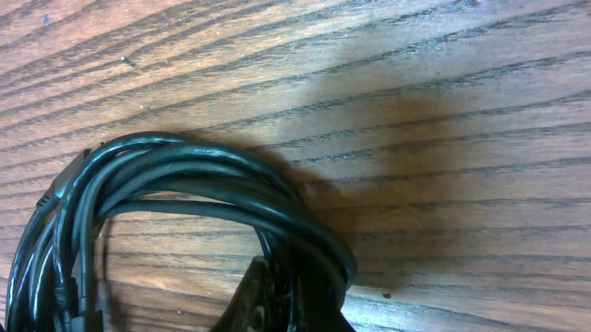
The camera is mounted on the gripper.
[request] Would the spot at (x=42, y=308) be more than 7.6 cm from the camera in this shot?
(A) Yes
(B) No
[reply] A
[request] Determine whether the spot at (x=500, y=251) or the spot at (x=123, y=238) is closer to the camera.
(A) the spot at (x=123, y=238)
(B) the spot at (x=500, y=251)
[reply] B
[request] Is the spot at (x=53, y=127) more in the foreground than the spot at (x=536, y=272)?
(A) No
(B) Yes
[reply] A
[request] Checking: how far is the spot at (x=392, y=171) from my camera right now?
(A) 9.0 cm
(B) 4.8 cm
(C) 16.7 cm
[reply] A
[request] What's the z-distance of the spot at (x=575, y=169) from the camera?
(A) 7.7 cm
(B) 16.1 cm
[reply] A
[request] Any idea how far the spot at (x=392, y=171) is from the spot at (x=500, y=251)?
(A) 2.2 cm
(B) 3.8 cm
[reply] B
